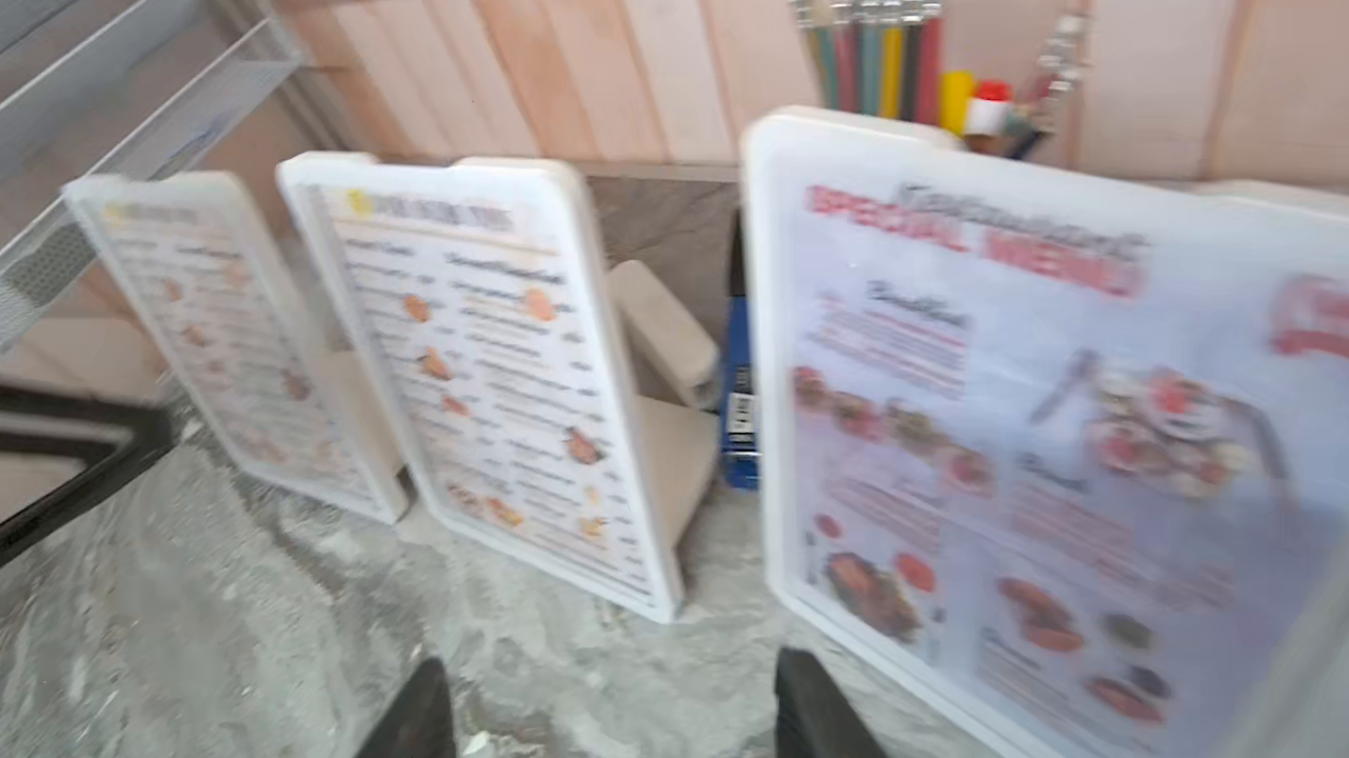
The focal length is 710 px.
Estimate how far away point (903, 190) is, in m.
0.189
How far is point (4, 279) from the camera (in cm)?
51.2
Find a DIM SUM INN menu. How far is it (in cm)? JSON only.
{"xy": [461, 273], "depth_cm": 28.2}
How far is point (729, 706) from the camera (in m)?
0.314
